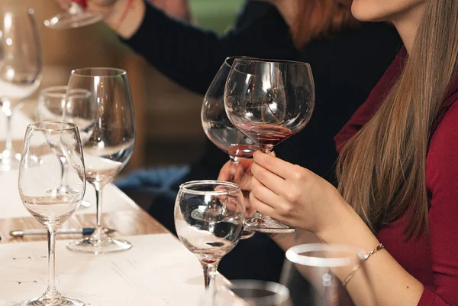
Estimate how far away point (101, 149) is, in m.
1.663
